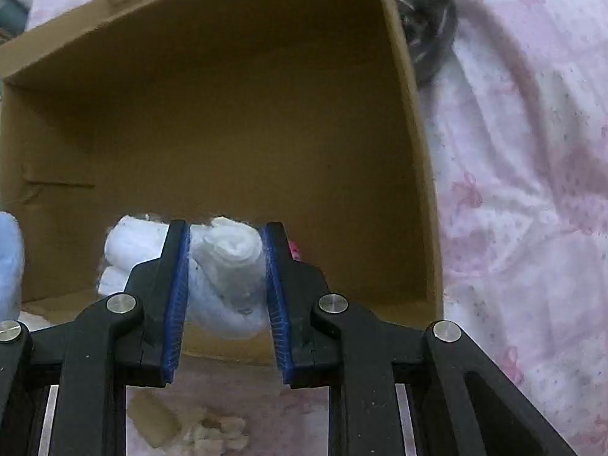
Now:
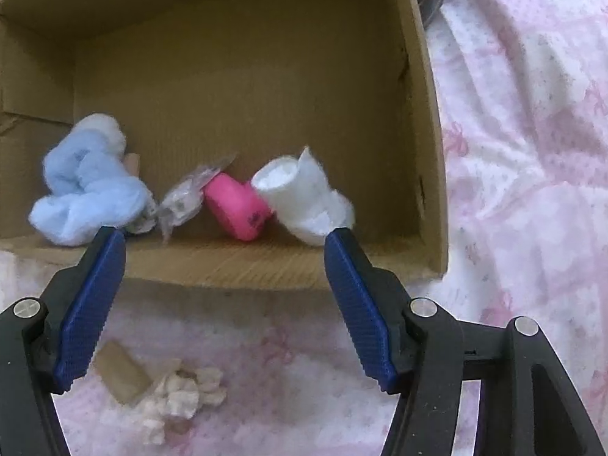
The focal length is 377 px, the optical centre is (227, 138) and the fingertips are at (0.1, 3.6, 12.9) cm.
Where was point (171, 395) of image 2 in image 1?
[197, 443]
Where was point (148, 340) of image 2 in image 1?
[178, 390]
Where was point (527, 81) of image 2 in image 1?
[541, 120]
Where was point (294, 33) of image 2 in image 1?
[305, 92]
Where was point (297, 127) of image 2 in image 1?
[313, 189]
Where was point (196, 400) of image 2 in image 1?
[220, 447]
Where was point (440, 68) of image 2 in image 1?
[452, 113]
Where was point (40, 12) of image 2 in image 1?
[54, 80]
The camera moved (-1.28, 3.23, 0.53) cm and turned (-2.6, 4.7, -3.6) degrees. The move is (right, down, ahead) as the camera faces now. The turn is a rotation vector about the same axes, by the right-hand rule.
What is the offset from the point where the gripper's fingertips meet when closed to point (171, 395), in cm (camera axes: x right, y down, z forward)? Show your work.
Match in image 1: (197, 443)
Lens distortion: too large to triangulate
Depth by eye ≈ 17.8 cm
Right of the camera ≈ -3.2 cm
Down from the camera ≈ 14.7 cm
From the fingertips = (right, down, depth) - fingertips = (-3.2, 14.7, 17.8) - (0.1, 3.6, 12.9) = (-3.3, 11.1, 4.9) cm
If I closed now, would that point be between the fingertips? no
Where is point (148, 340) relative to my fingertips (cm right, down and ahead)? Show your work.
Match in image 1: (178, 390)
Lens distortion: too large to triangulate
Depth by eye ≈ 22.4 cm
Right of the camera ≈ -5.4 cm
Down from the camera ≈ 13.6 cm
From the fingertips = (right, down, depth) - fingertips = (-5.4, 13.6, 22.4) - (0.1, 3.6, 12.9) = (-5.5, 10.0, 9.5) cm
If I closed now, would that point be between the fingertips? no
